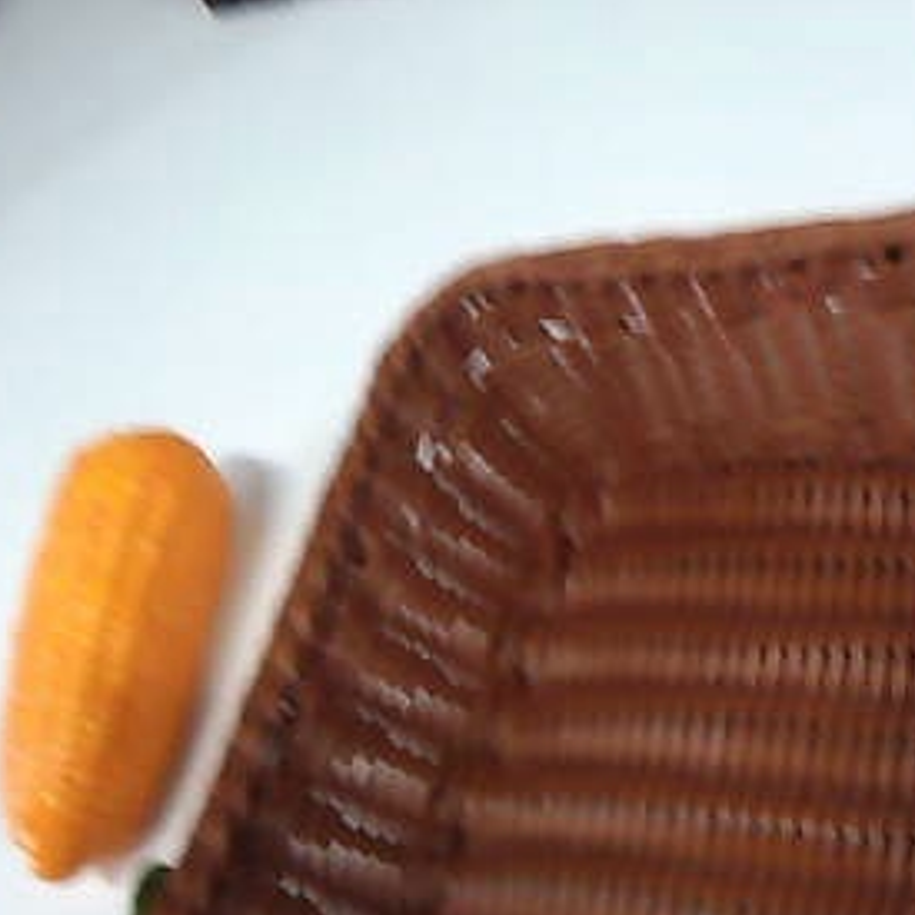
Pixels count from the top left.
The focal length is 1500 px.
the corn near [118, 620] → the basket near [717, 583] length (m)	0.163
length estimate for the corn (m)	0.128
